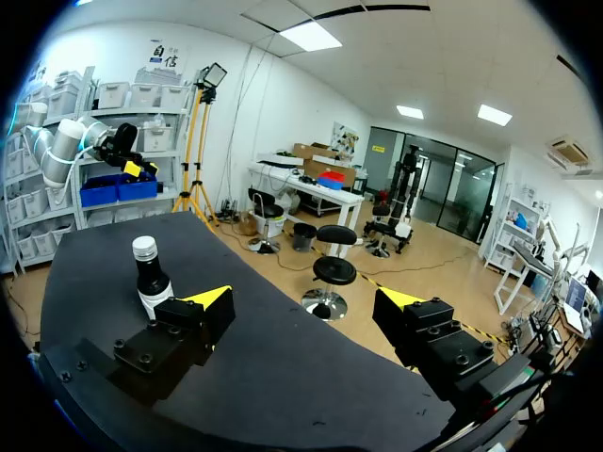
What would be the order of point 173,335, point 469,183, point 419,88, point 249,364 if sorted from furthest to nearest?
point 469,183 → point 419,88 → point 249,364 → point 173,335

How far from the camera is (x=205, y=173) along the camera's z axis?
7.188 feet

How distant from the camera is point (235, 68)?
5.853 ft

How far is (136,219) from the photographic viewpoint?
655mm

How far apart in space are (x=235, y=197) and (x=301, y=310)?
254.7cm

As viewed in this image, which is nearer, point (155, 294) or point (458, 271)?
point (155, 294)

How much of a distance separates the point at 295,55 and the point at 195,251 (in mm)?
2892

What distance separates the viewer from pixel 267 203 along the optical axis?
5.881ft

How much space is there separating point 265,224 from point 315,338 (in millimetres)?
1814

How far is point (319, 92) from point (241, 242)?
9.443 feet

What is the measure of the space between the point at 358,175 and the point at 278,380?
12.555ft

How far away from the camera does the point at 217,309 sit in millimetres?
96

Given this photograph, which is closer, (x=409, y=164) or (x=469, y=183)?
(x=409, y=164)

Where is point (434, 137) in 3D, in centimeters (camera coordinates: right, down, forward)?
(313.4, -217.0, 378.1)

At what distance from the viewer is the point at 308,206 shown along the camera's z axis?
3375 millimetres

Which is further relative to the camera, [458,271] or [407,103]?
[407,103]

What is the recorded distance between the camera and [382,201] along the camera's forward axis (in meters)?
4.886

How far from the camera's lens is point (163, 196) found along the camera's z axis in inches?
60.44

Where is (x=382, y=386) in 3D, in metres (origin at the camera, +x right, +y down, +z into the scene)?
(0.136, 0.293, 0.252)

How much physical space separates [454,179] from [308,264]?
13.731ft

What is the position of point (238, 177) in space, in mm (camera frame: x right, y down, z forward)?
(-949, -668, 2600)

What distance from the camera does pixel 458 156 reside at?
350.2 centimetres

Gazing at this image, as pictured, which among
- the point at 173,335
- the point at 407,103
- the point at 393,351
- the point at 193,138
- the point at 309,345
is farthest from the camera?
the point at 407,103
